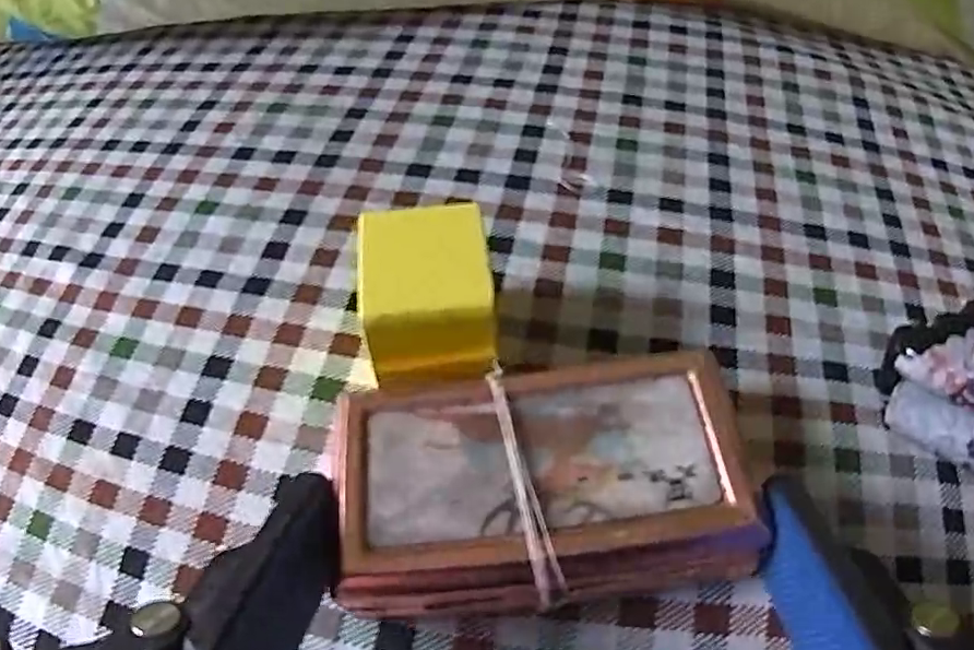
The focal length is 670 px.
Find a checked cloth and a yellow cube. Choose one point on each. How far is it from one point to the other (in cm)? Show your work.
Checked cloth: pixel (39, 370), depth ~ 13.2 cm
Yellow cube: pixel (428, 310), depth ~ 11.7 cm
Gap in the image plane ~ 10.7 cm
Depth gap = 13.2 - 11.7 = 1.5 cm
Straight-line distance = sqrt(gap in the image plane**2 + depth gap**2) = sqrt(10.7**2 + 1.5**2) = 10.8 cm
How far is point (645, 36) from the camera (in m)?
0.231
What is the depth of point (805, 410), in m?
0.140
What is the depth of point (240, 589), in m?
0.075
